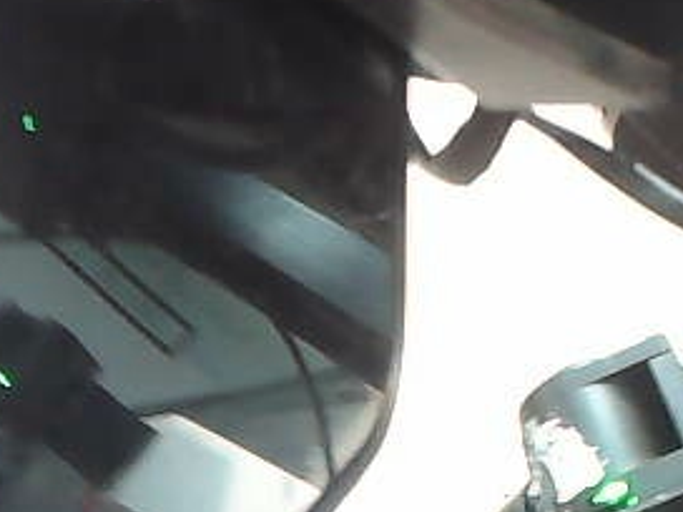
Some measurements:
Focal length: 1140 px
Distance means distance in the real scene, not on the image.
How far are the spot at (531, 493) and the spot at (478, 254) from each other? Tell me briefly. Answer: Around 27.0 centimetres, point to point.
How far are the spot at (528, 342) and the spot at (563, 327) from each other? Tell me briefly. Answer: Around 4.1 centimetres, point to point.
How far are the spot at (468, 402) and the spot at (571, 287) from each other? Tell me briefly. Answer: Around 16.8 centimetres, point to point.
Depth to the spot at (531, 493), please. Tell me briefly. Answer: Somewhere near 45.2 centimetres.
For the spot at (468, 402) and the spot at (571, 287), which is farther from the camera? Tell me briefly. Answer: The spot at (571, 287) sits farther back.
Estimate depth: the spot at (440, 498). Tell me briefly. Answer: The camera is 54.8 centimetres from the spot at (440, 498).
